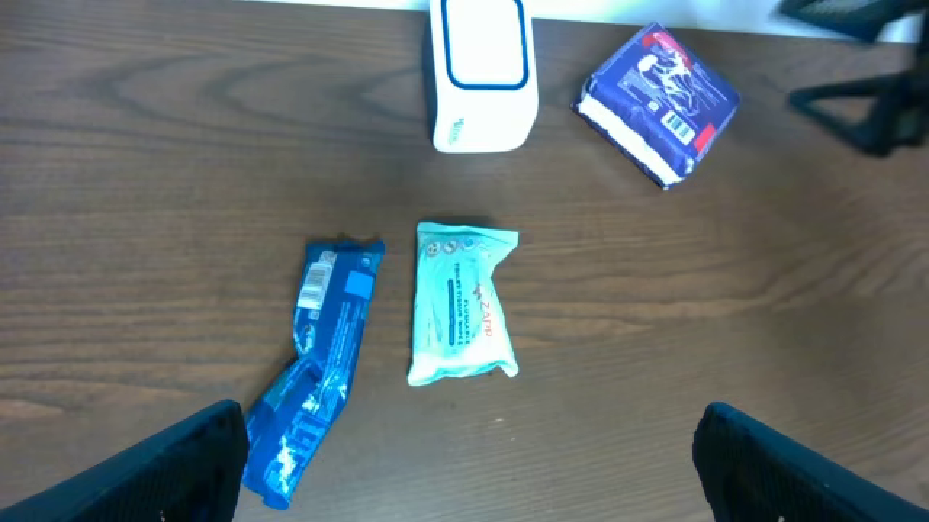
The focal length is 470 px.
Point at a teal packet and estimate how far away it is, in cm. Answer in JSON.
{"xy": [462, 347], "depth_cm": 34.2}
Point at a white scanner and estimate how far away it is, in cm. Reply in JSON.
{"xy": [482, 28], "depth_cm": 38.6}
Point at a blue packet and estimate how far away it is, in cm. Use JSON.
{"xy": [656, 102], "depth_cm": 44.1}
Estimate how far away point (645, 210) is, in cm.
46.6
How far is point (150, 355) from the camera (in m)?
0.33
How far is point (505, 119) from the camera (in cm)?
40.4
